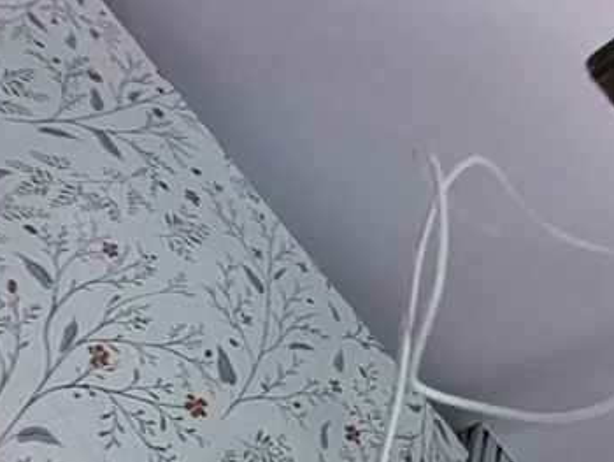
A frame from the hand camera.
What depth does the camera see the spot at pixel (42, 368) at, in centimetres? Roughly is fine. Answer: 31
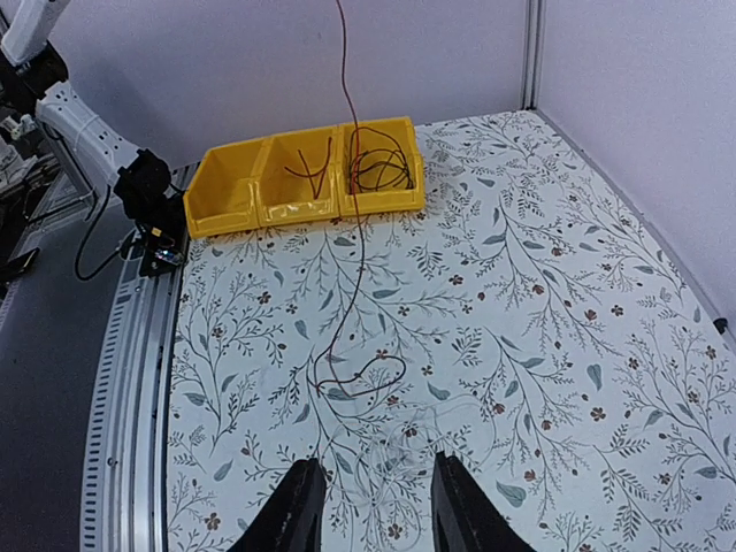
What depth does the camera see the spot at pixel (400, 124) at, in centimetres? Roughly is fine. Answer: 61
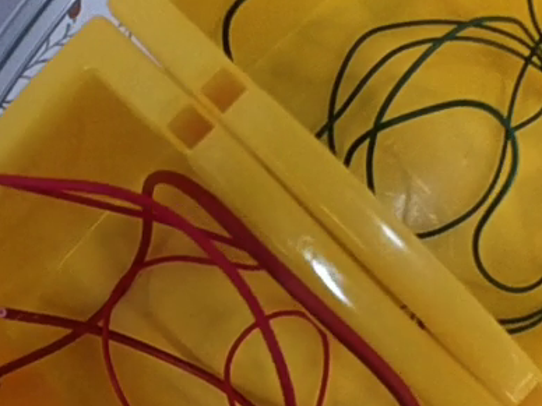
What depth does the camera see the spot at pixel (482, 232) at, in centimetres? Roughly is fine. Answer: 16
